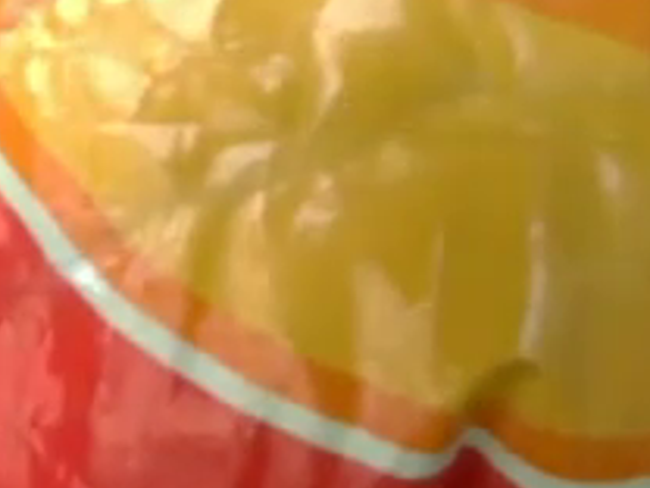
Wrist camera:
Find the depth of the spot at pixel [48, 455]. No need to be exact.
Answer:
Its depth is about 5 centimetres.
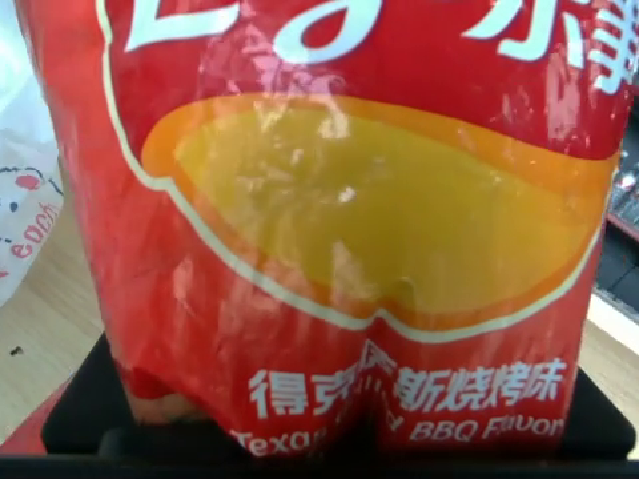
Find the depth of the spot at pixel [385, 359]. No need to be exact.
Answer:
Its depth is about 6 centimetres.
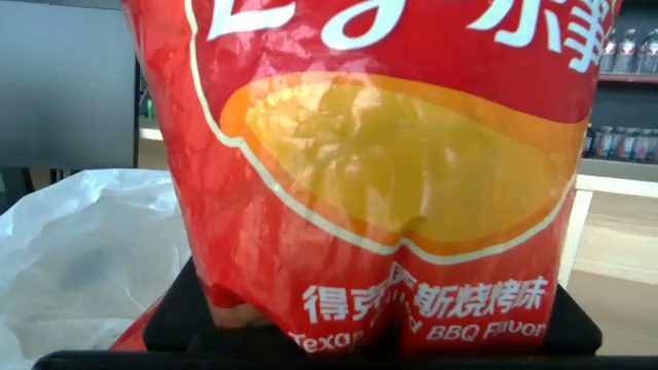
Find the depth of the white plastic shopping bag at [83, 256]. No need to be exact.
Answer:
Its depth is about 40 centimetres.
